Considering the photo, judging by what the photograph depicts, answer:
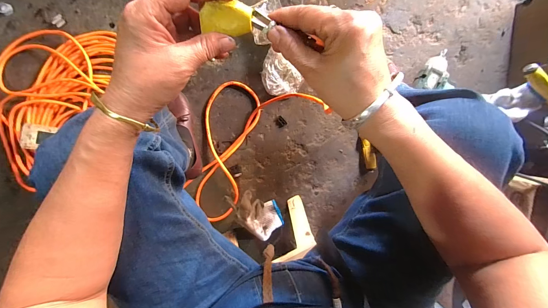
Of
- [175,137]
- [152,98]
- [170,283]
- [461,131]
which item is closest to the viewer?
[152,98]

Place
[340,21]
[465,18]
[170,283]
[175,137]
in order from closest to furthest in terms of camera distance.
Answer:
[340,21]
[170,283]
[175,137]
[465,18]

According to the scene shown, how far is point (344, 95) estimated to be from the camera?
0.681ft

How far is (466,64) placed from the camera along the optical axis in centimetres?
69.9

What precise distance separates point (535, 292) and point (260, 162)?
59.3 centimetres

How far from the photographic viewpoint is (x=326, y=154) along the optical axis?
734 mm

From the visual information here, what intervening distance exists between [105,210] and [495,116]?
0.400 m

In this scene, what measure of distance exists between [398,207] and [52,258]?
0.371 meters

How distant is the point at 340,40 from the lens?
0.191 metres

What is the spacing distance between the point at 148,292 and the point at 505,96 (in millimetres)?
819

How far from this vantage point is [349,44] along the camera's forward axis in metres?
0.191

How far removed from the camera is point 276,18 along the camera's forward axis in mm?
226

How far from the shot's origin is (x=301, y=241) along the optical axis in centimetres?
57.0

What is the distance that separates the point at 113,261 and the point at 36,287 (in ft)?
0.207

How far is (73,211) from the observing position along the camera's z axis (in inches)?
8.64

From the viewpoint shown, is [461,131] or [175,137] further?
[175,137]

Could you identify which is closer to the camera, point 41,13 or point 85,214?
point 85,214

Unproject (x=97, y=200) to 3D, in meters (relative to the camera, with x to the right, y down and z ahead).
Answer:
(-0.154, 0.041, 0.227)

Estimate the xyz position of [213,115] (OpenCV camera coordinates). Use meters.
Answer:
(-0.169, -0.107, 0.727)

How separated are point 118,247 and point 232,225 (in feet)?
1.525

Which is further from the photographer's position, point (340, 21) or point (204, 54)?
point (204, 54)

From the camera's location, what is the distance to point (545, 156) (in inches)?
27.04

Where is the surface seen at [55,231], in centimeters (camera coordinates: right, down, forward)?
(-18.2, 6.4, 21.8)
